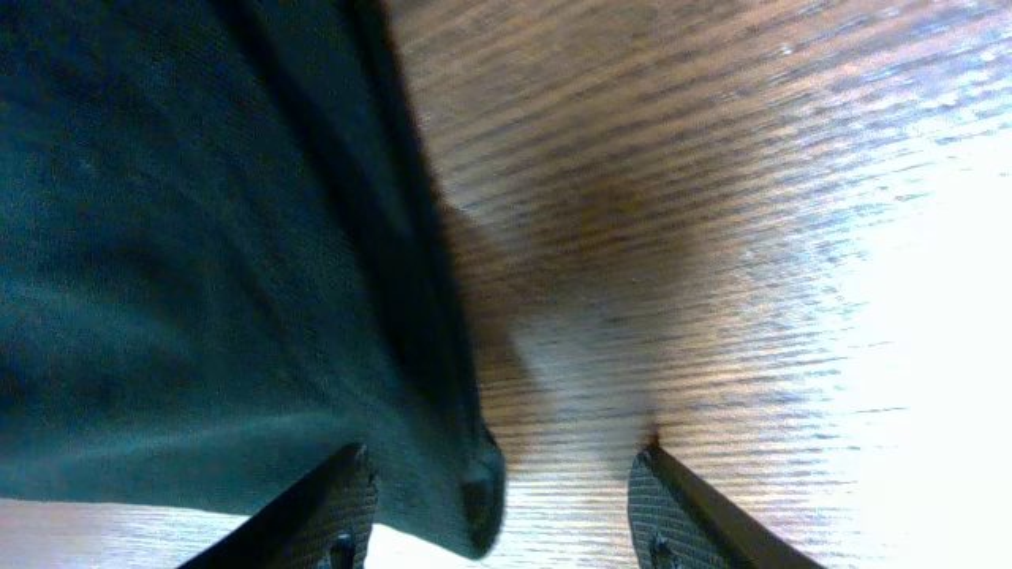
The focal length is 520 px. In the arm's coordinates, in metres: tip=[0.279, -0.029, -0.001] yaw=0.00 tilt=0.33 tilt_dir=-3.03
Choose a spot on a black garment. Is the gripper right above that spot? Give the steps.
Black garment: at (233, 339)
Going straight down, the gripper lands at: (518, 430)
Offset right in the image ≈ -0.060 m
Offset up in the image ≈ 0.015 m
Image right, in the arm's axes = (cos(yaw), sin(yaw)) = (cos(0.00), sin(0.00)) = (1.000, 0.000)
Image up, in the arm's axes = (-sin(yaw), cos(yaw)) = (0.000, 1.000)
Move = offset right * image right + offset up * image up = -0.060 * (1.000, 0.000) + 0.015 * (0.000, 1.000) = (-0.060, 0.015) m
New position = tip + move = (0.279, -0.029) + (-0.060, 0.015) = (0.219, -0.014) m
Length of the move = sqrt((-0.060)^2 + 0.015^2) = 0.062 m
Lined up (within 0.02 m)? 0.062 >= 0.02, so no
